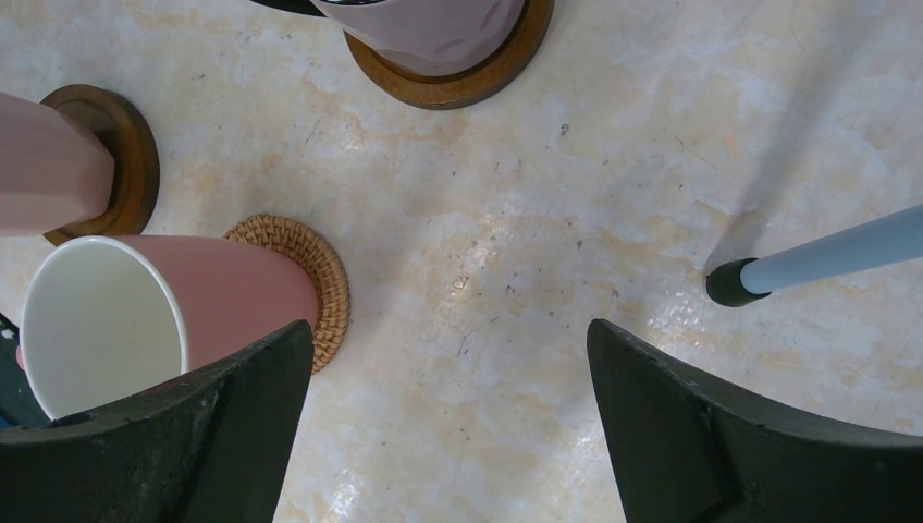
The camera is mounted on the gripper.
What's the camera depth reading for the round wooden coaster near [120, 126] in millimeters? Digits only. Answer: 291
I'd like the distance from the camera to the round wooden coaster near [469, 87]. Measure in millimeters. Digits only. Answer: 230
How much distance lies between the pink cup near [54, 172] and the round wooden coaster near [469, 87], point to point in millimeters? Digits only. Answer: 234
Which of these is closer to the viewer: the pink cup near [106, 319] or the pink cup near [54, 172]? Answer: pink cup near [106, 319]
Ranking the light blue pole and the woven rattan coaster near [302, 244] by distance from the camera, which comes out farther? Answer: woven rattan coaster
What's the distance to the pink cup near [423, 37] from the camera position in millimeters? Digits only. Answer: 182
